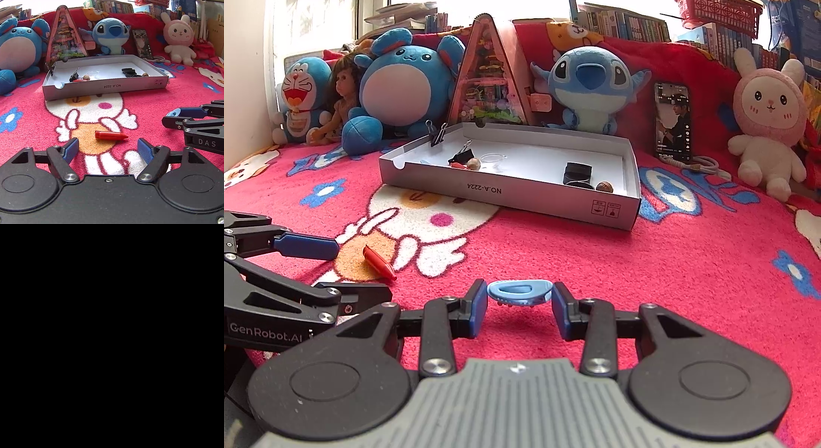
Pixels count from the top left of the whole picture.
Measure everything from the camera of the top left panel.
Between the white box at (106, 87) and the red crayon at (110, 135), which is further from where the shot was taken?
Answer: the white box
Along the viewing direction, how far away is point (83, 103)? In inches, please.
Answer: 9.8 in
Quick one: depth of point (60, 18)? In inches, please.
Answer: 13.1 in
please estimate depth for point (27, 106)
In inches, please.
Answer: 9.3 in
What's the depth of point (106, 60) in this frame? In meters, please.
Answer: 0.454 m
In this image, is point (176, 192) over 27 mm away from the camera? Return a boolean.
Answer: true
